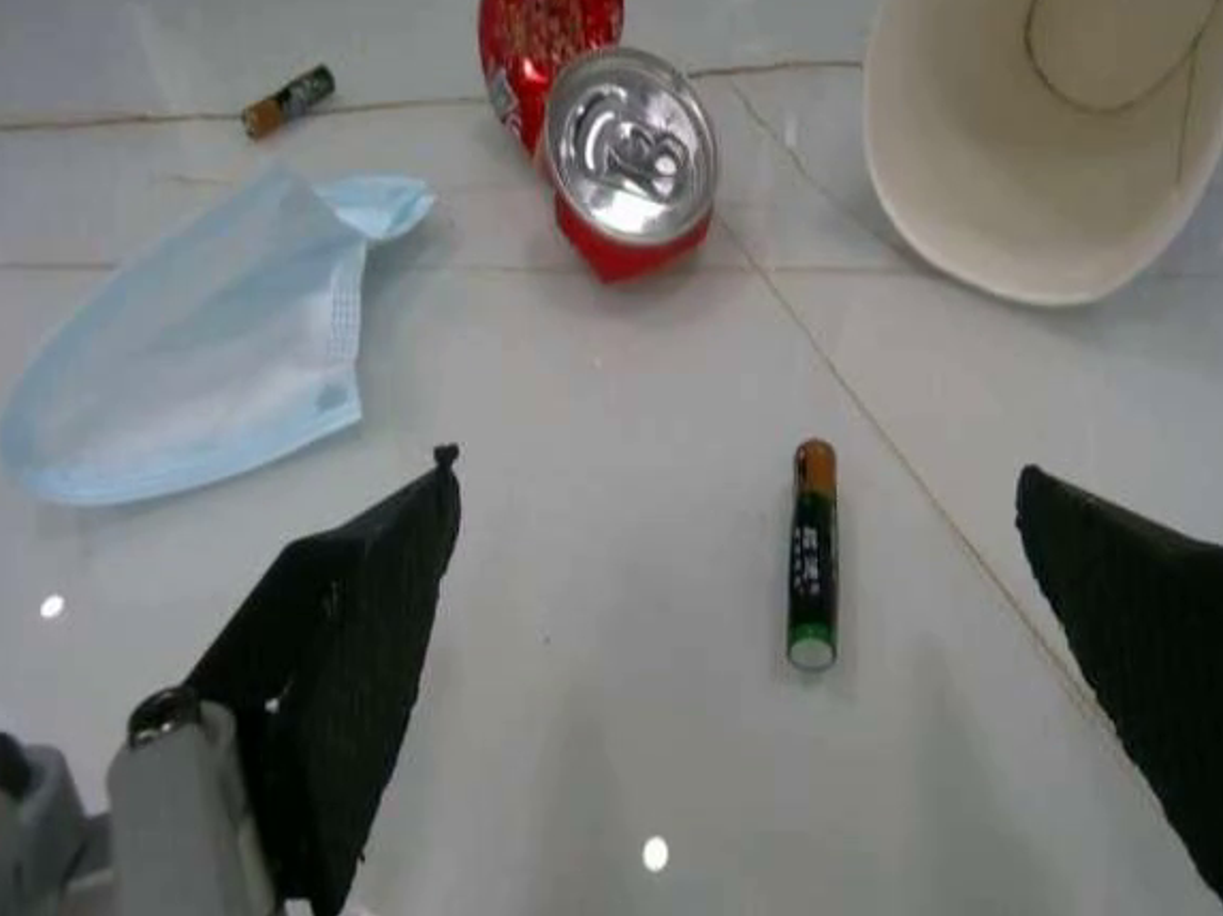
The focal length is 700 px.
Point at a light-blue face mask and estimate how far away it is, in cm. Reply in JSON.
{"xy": [205, 368], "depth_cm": 21.1}
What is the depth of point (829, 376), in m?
0.19
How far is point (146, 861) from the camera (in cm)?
6.0
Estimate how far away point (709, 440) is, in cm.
17.9
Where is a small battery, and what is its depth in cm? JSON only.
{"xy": [812, 616], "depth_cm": 13.8}
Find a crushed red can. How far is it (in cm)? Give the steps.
Position in the image: (632, 150)
Edge pixels: (551, 176), (716, 143)
Apparent size = √((716 - 551)² + (176 - 143)²) = 168 px
True size ≈ 5.2 cm
Depth = focal length × true size / apparent size = 700 × 5.2 / 168 = 21.7 cm
